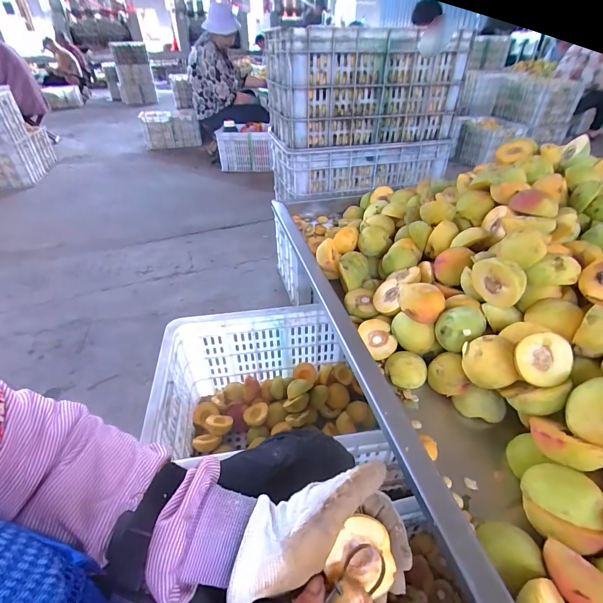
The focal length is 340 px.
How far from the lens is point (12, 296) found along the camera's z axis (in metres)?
1.36

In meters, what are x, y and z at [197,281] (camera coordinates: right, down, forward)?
(-0.431, -0.081, 1.426)

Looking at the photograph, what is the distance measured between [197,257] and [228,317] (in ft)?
2.69

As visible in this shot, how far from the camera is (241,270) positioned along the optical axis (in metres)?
1.42

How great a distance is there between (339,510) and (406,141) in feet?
3.33

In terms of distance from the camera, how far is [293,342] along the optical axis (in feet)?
2.85

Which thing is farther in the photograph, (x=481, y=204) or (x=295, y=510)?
(x=481, y=204)

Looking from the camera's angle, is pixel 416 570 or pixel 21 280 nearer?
pixel 416 570

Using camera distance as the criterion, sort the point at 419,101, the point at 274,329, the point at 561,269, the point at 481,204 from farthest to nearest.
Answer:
1. the point at 419,101
2. the point at 274,329
3. the point at 481,204
4. the point at 561,269

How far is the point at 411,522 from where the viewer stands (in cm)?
48.2

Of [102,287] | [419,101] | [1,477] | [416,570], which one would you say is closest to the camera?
[1,477]

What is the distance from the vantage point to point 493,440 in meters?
0.41

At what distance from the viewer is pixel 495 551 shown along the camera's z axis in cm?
29.2

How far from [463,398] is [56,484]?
0.41m

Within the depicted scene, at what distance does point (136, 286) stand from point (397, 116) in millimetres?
1159

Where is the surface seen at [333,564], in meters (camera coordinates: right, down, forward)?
(0.024, 0.194, 0.254)

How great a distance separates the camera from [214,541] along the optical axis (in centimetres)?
24.4

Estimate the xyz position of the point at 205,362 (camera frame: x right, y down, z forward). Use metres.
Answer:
(-0.241, 0.152, 0.860)

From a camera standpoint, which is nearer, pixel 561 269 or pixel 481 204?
pixel 561 269

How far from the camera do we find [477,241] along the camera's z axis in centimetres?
54.5

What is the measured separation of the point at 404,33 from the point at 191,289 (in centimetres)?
107.0

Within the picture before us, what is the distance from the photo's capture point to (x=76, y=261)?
1.58 meters

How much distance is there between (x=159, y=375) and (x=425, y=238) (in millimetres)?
553
